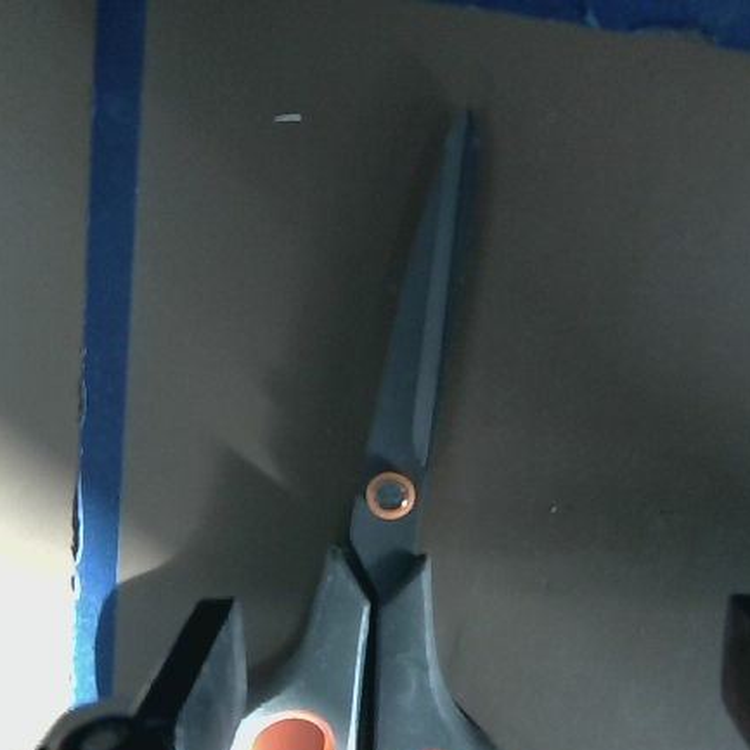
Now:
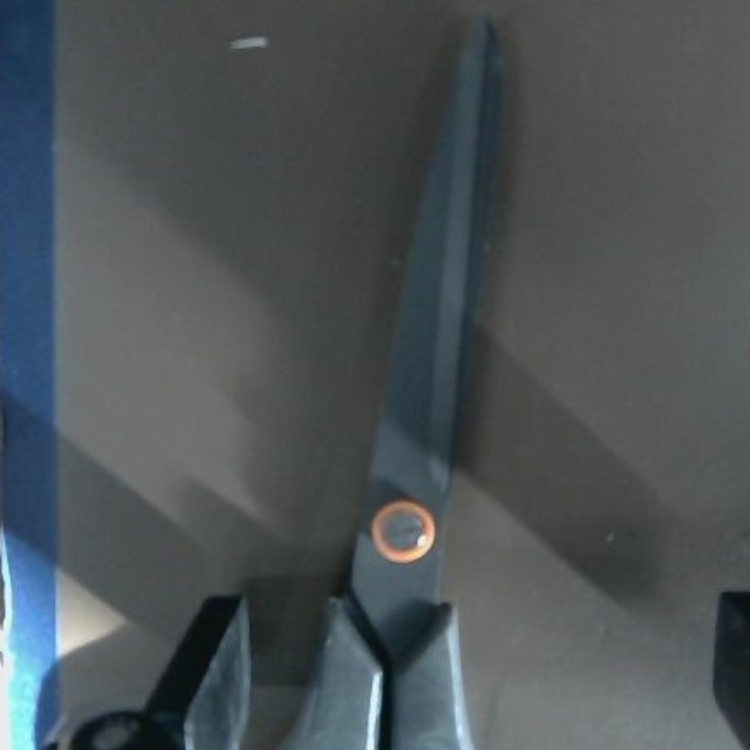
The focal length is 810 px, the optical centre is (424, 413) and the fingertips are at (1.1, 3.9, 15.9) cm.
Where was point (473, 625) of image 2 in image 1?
[444, 569]
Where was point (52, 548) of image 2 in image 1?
[118, 496]
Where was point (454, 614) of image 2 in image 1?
[428, 562]
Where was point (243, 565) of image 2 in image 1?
[265, 516]
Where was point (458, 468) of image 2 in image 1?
[435, 448]
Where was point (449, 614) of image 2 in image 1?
[424, 562]
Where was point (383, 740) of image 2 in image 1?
[369, 659]
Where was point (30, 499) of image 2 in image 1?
[102, 457]
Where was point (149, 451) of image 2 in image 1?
[196, 425]
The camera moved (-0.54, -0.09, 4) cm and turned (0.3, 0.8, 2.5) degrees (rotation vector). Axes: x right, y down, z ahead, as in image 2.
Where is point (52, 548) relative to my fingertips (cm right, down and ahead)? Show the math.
Match in image 1: (118, 496)
Lens distortion: small
With the camera's turn undone = (118, 496) rotated by (-0.3, -0.8, -2.5) degrees = (109, 514)
Shift in x = 109 − 52 = 57 px
Pixels from centre = 109 − 424 = -315 px
Depth = (focal length × move right − pixels from centre × move ahead) / shift = (810 × (-0.54) − (-315) × 4) / 57 = (-437.4 − (-1260)) / 57 = 822.6 / 57 = 14.4 cm
Right of the camera = (x − centre x) × depth / focal length = (52 − 424) × 14.4 / 810 = -6.6 cm
Down from the camera = (y − centre y) × depth / focal length = (548 − 413) × 14.4 / 810 = 2.4 cm
Offset = (right, down, depth) − fingertips = (-6.6, 2.4, 14.4) − (1.1, 3.9, 15.9) = (-7.7, -1.5, -1.5) cm
Is that point where the fingertips would close? no
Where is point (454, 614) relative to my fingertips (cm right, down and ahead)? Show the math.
Match in image 1: (428, 562)
Lens distortion: small
With the camera's turn undone = (428, 562) rotated by (-0.3, -0.8, -2.5) degrees = (423, 566)
Shift in y = 566 − 614 = -48 px
Pixels from centre = 566 − 413 = 153 px
Depth = (focal length × move down − pixels from centre × move ahead) / shift = (810 × (-0.09) − 153 × 4) / (-48) = (-72.9 − 612) / (-48) = -684.9 / (-48) = 14.3 cm
Right of the camera = (x − centre x) × depth / focal length = (454 − 424) × 14.3 / 810 = 0.5 cm
Down from the camera = (y − centre y) × depth / focal length = (614 − 413) × 14.3 / 810 = 3.5 cm
Offset = (right, down, depth) − fingertips = (0.5, 3.5, 14.3) − (1.1, 3.9, 15.9) = (-0.6, -0.4, -1.6) cm
Is that point where the fingertips would close? yes
